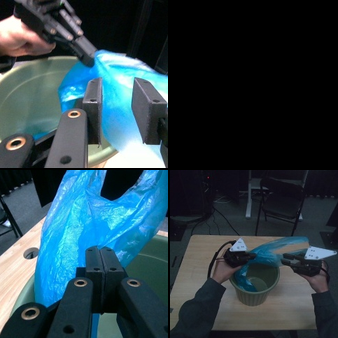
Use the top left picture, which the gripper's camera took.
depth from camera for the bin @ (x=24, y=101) 296 mm
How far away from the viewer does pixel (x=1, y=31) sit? 252 mm
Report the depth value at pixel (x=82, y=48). 209 mm
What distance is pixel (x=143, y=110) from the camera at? 81 mm
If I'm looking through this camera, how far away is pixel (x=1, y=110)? 243 mm
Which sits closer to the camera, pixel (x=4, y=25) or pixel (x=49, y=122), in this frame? pixel (x=4, y=25)
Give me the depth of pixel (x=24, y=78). 287 mm
